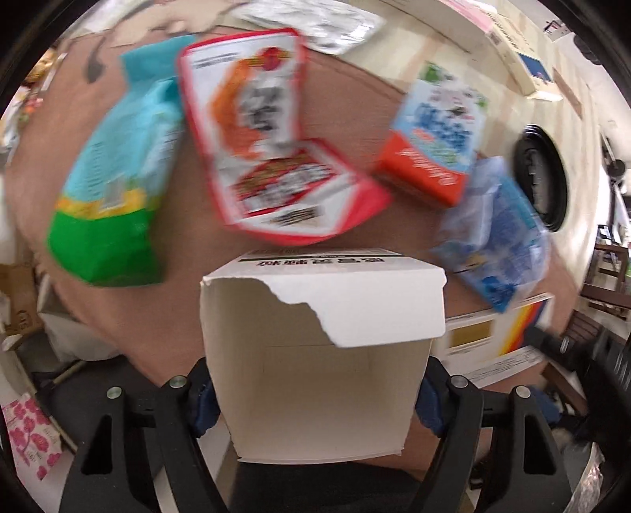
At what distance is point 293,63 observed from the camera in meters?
0.12

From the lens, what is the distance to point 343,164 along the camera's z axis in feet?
0.40

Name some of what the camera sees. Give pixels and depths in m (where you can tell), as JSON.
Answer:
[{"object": "red-and-white packet", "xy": [272, 142], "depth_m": 0.121}, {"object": "blue plastic wrapper", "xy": [497, 237], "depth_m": 0.114}, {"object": "orange-and-blue carton", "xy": [438, 146], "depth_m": 0.108}, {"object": "brown table mat", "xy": [189, 205], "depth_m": 0.130}, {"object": "torn white cardboard box", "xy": [320, 355], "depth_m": 0.140}, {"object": "green-and-blue snack bag", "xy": [118, 178]}]

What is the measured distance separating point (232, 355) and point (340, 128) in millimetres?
128

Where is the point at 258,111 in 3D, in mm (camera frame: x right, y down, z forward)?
(-33, -87, 117)

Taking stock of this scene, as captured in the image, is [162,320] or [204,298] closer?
[204,298]

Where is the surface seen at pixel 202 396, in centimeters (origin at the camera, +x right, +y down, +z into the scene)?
(-3.9, 4.6, 6.7)

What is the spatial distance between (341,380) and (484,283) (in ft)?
0.35

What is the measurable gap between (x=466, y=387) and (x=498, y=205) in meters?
0.10

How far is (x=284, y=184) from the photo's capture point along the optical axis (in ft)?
0.40

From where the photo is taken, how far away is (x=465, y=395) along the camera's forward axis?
0.06 m

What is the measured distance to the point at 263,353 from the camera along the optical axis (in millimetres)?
137

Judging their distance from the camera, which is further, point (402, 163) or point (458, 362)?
point (458, 362)

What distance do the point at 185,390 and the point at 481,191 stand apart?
0.17 m

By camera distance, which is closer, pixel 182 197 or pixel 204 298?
pixel 204 298

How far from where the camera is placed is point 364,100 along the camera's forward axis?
0.12 m

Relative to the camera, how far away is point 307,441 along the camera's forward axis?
0.262 feet

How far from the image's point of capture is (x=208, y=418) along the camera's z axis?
0.07 metres
